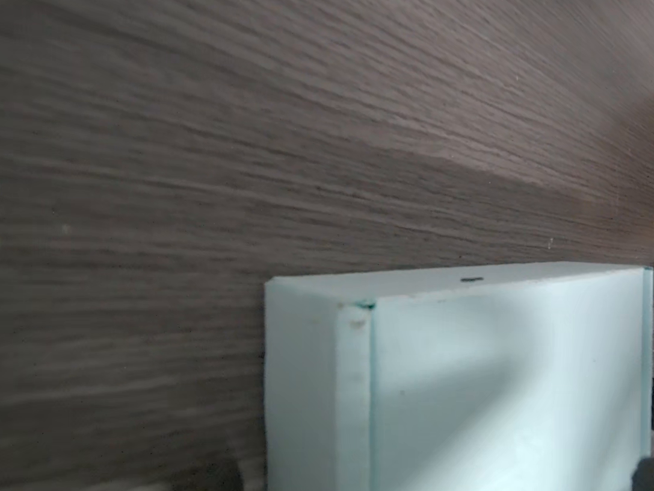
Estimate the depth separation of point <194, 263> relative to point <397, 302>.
about 0.025m

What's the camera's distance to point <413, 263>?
about 0.132m

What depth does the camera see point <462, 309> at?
about 0.087m

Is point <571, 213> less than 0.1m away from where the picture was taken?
no

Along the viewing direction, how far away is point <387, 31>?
about 0.129m

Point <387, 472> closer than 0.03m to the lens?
no

